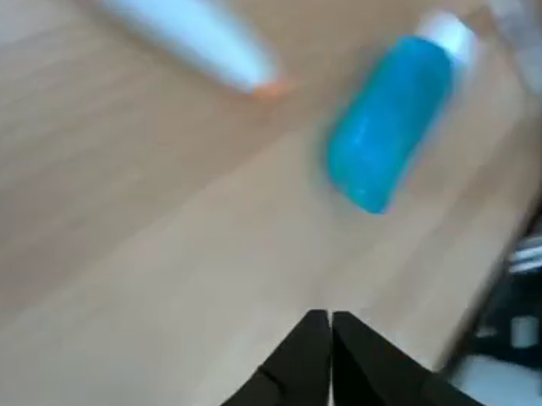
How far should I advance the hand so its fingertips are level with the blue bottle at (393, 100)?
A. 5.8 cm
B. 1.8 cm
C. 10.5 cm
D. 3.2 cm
C. 10.5 cm
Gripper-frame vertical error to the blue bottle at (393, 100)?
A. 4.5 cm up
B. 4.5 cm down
A. 4.5 cm up
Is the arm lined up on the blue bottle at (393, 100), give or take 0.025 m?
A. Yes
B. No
B. No
